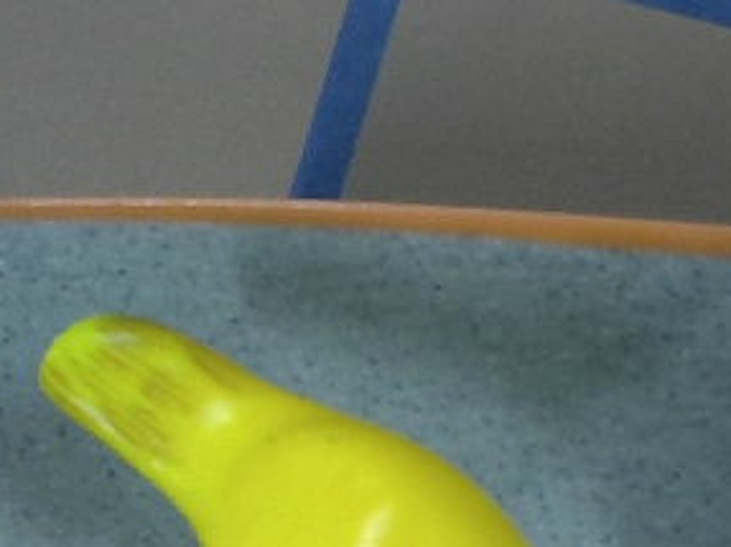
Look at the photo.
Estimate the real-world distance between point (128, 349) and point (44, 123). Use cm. Best guess: 10.4cm.
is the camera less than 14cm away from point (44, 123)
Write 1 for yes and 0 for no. 0
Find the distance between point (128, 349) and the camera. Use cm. 15.9cm from the camera.
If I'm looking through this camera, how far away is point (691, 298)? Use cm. 16.9cm from the camera.
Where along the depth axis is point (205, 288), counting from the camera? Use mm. It's 180mm away.
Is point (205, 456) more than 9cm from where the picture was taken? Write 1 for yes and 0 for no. 1
